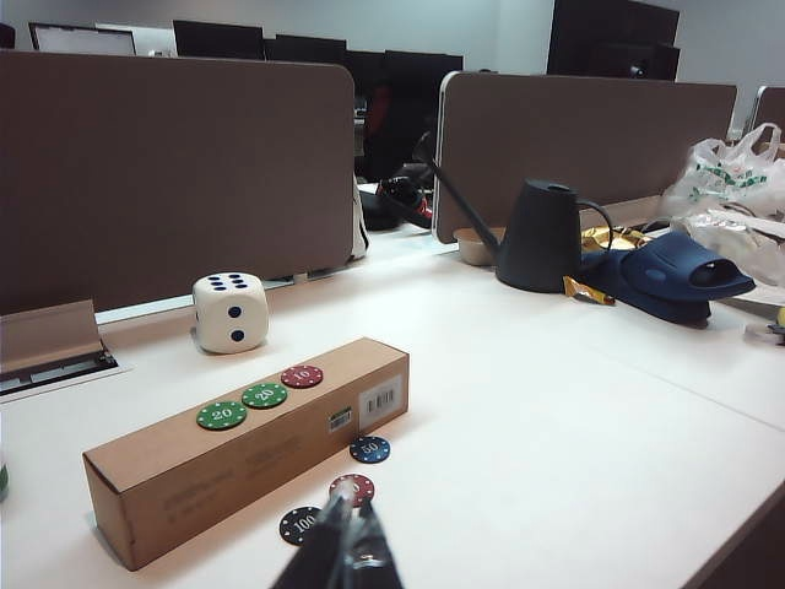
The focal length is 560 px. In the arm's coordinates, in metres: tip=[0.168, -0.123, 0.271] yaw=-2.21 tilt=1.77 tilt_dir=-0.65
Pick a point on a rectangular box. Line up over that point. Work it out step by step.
Rectangular box: at (247, 439)
Where the gripper would land: below the picture
Gap right in the picture ~ -0.117 m
Gap up in the picture ~ 0.305 m
Picture right, in the arm's axes = (cos(yaw), sin(yaw)) = (cos(-2.21), sin(-2.21)) = (-0.597, -0.803)
Picture up, in the arm's axes = (-sin(yaw), cos(yaw)) = (0.803, -0.597)
Move = gap right * picture right + gap up * picture up = -0.117 * (-0.597, -0.803) + 0.305 * (0.803, -0.597) = (0.315, -0.088) m
Goal = tip + move = (0.168, -0.123) + (0.315, -0.088) = (0.483, -0.211) m
Distance to move = sqrt(0.315**2 + (-0.088)**2) = 0.327 m
Lined up before moving (within 0.02 m)? 0.327 >= 0.02, so no
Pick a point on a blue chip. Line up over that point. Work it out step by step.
Blue chip: at (369, 450)
Where the gripper would land: below the picture
Gap right in the picture ~ -0.027 m
Gap up in the picture ~ 0.375 m
Picture right, in the arm's axes = (cos(yaw), sin(yaw)) = (cos(-2.21), sin(-2.21)) = (-0.597, -0.803)
Picture up, in the arm's axes = (-sin(yaw), cos(yaw)) = (0.803, -0.597)
Move = gap right * picture right + gap up * picture up = -0.027 * (-0.597, -0.803) + 0.375 * (0.803, -0.597) = (0.317, -0.202) m
Goal = tip + move = (0.168, -0.123) + (0.317, -0.202) = (0.485, -0.325) m
Distance to move = sqrt(0.317**2 + (-0.202)**2) = 0.376 m
Lined up before moving (within 0.02 m)? 0.376 >= 0.02, so no
